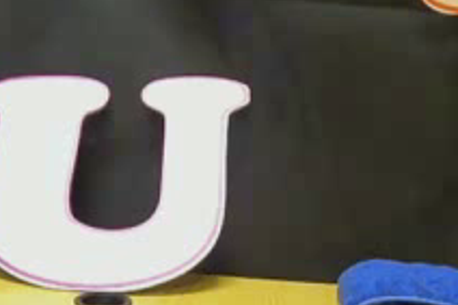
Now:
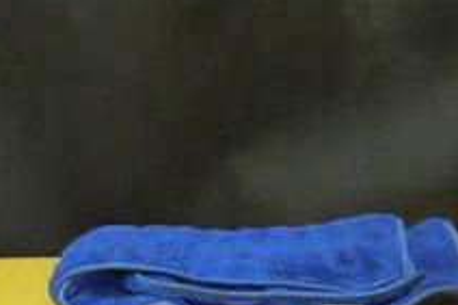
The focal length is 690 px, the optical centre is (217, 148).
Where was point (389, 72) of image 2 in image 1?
out of view
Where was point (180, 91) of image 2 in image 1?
[450, 141]
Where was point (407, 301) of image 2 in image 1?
out of view
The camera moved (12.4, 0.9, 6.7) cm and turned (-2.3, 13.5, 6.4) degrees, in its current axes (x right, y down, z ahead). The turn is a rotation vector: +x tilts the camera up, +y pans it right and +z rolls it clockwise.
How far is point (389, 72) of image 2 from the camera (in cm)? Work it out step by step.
Match in image 1: out of view, so can't triangulate
Depth by eye ≈ 76.9 cm
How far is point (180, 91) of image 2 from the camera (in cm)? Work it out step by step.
Match in image 1: (450, 141)
Lens distortion: too large to triangulate
Depth by eye ≈ 77.3 cm
